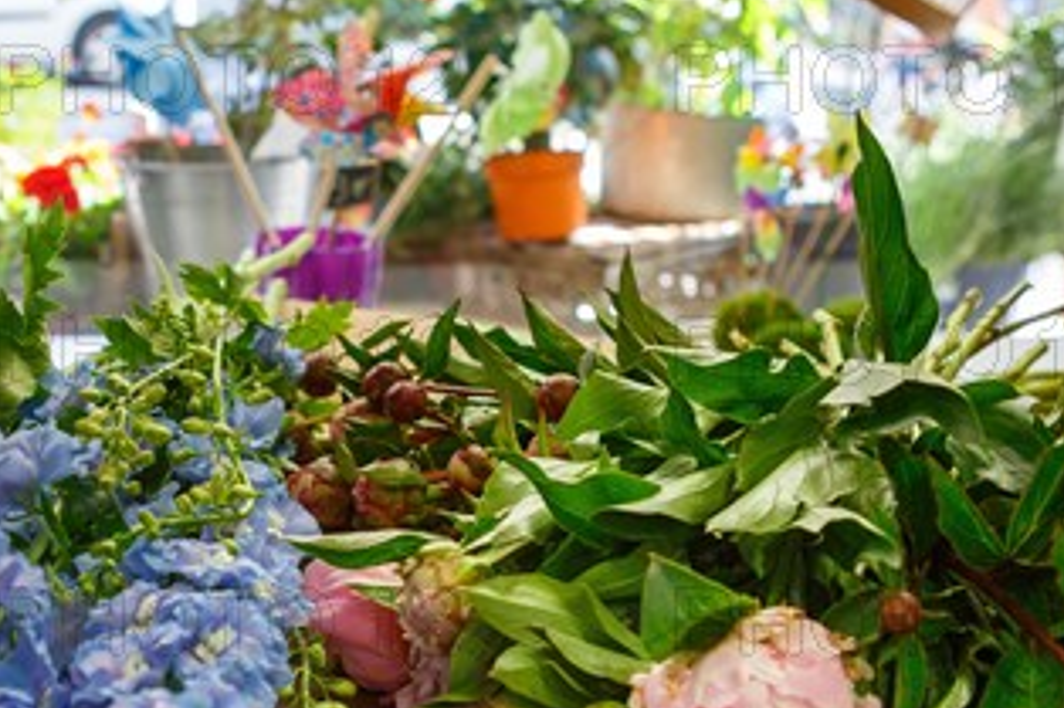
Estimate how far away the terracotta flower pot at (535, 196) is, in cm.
244.1
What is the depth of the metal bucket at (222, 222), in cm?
184.7
